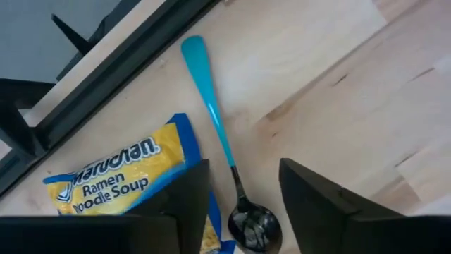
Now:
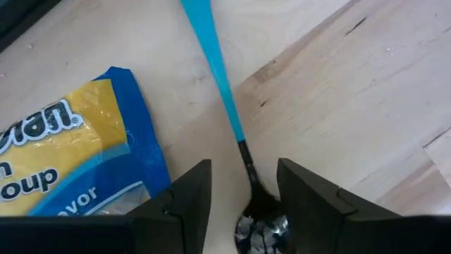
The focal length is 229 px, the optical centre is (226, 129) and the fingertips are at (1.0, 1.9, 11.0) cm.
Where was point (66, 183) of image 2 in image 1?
[153, 186]
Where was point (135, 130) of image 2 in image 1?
[189, 154]
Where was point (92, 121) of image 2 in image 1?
[166, 149]
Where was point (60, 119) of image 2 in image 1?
[148, 148]
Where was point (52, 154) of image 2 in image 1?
[145, 169]
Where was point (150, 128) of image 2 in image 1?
[197, 152]
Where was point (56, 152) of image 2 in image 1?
[147, 168]
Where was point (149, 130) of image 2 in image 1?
[197, 153]
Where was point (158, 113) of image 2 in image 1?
[203, 141]
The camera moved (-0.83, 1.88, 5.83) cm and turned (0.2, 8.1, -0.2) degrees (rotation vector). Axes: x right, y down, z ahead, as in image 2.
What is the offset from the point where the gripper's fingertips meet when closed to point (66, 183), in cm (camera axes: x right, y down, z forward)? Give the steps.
Same point in image 1: (153, 186)
Lens distortion: small
Corrected for the turn = (153, 186) rotated by (-0.2, -8.1, 0.2) degrees = (115, 190)
Shift in x = 115 - 66 = 49 px
Pixels from centre = 115 - 226 = -111 px
Depth = (focal length · move right - pixels from centre · move ahead) / shift = (229 · (-0.83) - (-111) · 5.83) / 49 = (-190.07 - (-647.13)) / 49 = 457.06 / 49 = 9.3 cm
Right of the camera = (x - centre x) · depth / focal length = (66 - 226) · 9.3 / 229 = -6.5 cm
Down from the camera = (y - centre y) · depth / focal length = (183 - 129) · 9.3 / 229 = 2.2 cm
Offset = (right, down, depth) - fingertips = (-6.5, 2.2, 9.3) - (1.0, 1.9, 11.0) = (-7.5, 0.3, -1.7) cm
Between the fingers? no
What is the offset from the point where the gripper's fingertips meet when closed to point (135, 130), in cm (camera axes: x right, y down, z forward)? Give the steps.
Same point in image 1: (189, 154)
Lens distortion: small
Corrected for the turn = (189, 154) rotated by (-0.2, -8.1, 0.2) degrees = (155, 155)
Shift in y = 155 - 130 = 25 px
Pixels from centre = 155 - 129 = 26 px
Depth = (focal length · move down - pixels from centre · move ahead) / shift = (229 · 1.88 - 26 · 5.83) / 25 = (430.52 - 151.58) / 25 = 278.94 / 25 = 11.2 cm
Right of the camera = (x - centre x) · depth / focal length = (135 - 226) · 11.2 / 229 = -4.5 cm
Down from the camera = (y - centre y) · depth / focal length = (130 - 129) · 11.2 / 229 = 0.0 cm
Offset = (right, down, depth) - fingertips = (-4.5, 0.0, 11.2) - (1.0, 1.9, 11.0) = (-5.5, -1.9, 0.2) cm
Between the fingers? no
